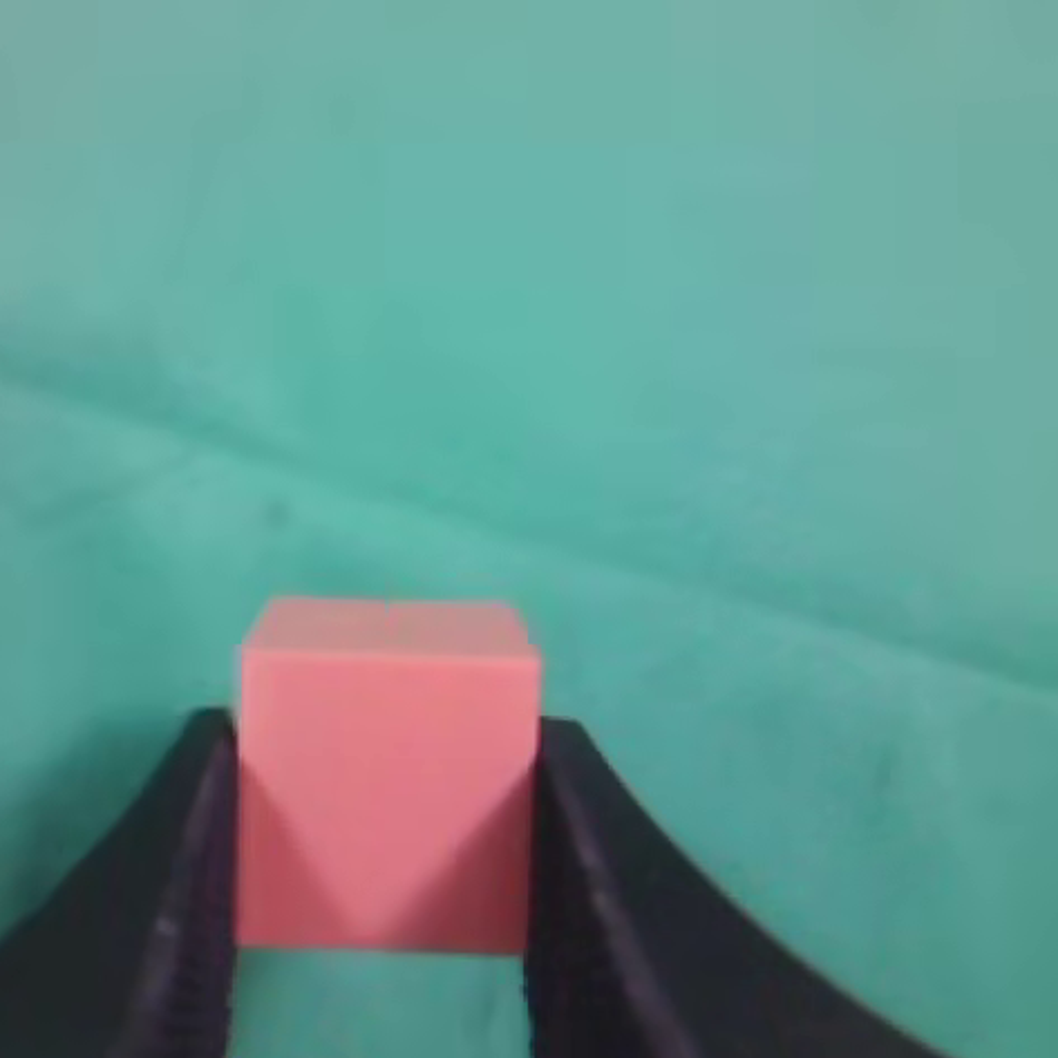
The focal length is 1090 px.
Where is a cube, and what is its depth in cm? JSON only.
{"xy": [388, 716], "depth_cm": 10.7}
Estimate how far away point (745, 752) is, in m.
0.21
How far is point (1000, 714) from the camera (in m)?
0.22
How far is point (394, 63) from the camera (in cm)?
20.4
